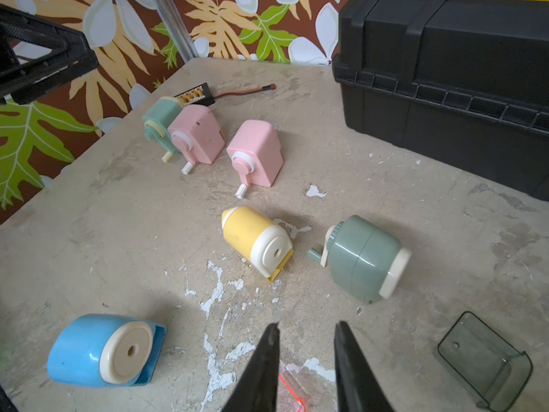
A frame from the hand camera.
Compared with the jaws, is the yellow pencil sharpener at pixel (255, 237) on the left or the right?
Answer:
left
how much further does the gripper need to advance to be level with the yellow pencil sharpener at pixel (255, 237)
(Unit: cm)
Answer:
13.5
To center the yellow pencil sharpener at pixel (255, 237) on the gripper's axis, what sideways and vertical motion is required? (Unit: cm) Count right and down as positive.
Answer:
[-5.1, 5.0]
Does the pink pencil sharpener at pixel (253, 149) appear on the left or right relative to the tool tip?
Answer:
left
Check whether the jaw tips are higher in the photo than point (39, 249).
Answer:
no
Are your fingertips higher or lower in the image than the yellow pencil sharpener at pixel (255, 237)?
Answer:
lower
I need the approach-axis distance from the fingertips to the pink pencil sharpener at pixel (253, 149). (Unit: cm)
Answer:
25.9
